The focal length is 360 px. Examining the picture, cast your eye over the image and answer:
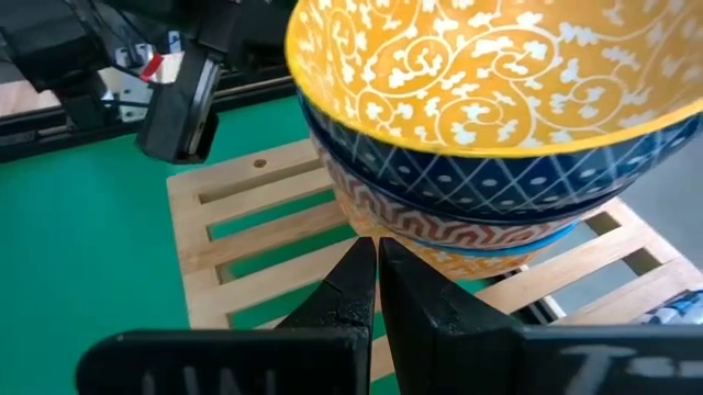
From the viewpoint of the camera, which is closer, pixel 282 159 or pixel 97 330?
pixel 282 159

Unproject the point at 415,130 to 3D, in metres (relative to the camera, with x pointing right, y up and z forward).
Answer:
(0.028, 0.030, 0.157)

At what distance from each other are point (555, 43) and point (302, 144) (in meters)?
0.147

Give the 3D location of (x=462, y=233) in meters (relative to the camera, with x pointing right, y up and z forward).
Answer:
(0.034, -0.010, 0.108)

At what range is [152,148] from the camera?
0.525 feet

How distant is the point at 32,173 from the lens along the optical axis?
42.5 cm

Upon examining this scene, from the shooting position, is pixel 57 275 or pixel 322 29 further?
pixel 57 275

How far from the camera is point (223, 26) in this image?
0.508ft

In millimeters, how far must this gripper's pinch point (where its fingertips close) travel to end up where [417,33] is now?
106

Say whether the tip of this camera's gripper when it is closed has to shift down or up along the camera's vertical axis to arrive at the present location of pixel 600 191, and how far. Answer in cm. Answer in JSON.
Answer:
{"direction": "up", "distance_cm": 2.0}

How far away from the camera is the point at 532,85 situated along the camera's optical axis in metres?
0.150

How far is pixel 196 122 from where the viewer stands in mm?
173

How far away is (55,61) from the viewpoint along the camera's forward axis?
38.7 centimetres

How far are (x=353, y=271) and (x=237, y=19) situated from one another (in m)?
0.130

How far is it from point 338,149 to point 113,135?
1.565 ft

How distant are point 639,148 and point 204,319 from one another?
0.171 meters

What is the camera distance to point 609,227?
20.8 cm

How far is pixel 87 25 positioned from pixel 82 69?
5.1cm

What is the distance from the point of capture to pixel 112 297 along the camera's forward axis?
1.107 feet

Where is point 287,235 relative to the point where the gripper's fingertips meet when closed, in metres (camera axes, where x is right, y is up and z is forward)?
(-0.045, -0.001, 0.084)

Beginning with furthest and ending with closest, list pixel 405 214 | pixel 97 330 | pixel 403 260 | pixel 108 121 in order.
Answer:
pixel 108 121, pixel 97 330, pixel 405 214, pixel 403 260

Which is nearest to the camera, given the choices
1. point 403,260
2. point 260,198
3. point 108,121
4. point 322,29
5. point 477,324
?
point 477,324

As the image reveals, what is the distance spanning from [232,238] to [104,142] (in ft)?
1.262

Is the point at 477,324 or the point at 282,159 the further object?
the point at 282,159

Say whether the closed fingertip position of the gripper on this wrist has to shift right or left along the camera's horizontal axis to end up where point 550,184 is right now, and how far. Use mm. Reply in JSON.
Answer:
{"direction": "right", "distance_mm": 38}

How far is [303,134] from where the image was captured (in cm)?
47.9

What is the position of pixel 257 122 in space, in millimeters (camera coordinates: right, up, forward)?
(-128, 105, 491)
